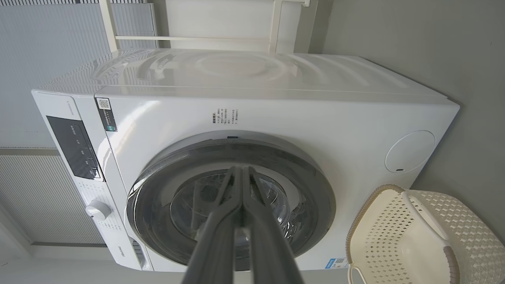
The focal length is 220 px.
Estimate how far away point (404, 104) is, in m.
0.383
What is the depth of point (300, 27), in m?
1.001
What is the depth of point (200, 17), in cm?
96.9
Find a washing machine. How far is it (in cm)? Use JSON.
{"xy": [162, 116], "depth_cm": 37.6}
